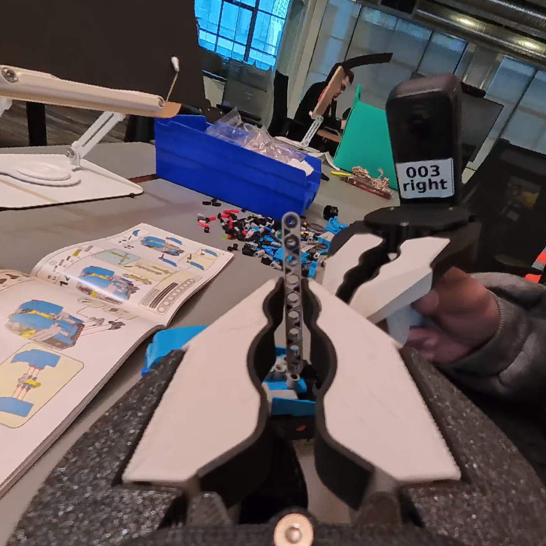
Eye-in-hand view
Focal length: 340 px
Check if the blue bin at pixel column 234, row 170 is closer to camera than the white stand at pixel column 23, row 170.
no
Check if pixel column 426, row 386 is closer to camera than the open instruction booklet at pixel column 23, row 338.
yes
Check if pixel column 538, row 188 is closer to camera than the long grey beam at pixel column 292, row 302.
no
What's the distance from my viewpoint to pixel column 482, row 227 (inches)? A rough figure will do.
approximately 55in
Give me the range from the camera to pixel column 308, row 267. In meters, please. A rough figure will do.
approximately 0.49m
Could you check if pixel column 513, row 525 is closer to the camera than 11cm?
yes
